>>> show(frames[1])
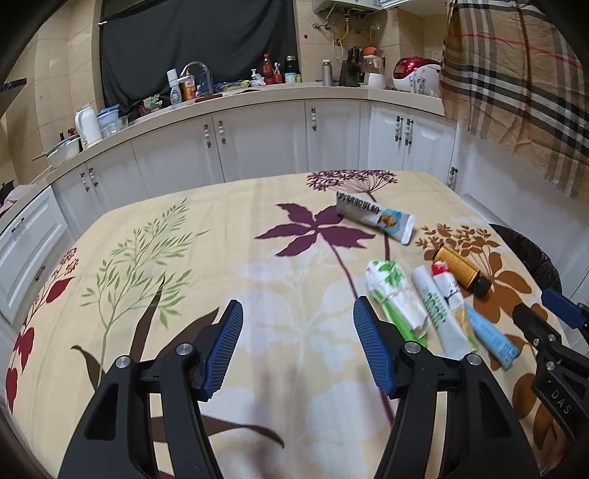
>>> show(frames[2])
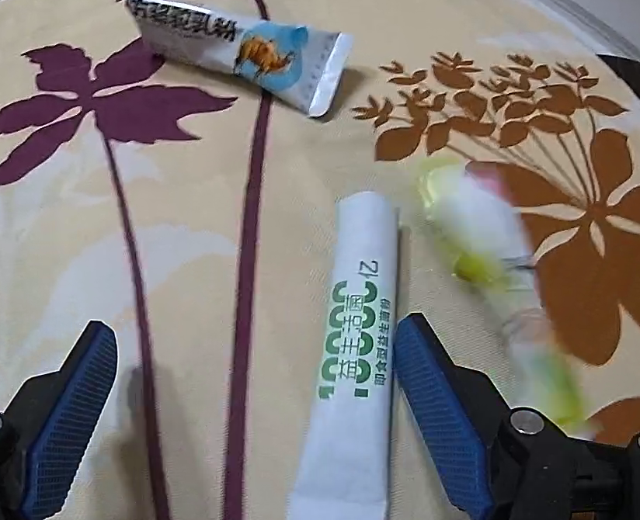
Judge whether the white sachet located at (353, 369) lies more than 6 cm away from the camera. yes
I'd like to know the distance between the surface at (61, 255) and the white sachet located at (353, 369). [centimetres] 10.2 cm
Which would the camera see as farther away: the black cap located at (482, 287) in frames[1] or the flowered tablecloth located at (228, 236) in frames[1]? the flowered tablecloth
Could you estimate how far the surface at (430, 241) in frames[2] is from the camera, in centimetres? 15.2 cm
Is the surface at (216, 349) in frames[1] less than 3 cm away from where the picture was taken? no
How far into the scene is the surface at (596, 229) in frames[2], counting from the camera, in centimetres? 15.6 cm
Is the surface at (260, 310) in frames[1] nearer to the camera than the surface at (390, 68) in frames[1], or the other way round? the surface at (260, 310) in frames[1]
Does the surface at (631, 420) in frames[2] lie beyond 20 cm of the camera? no
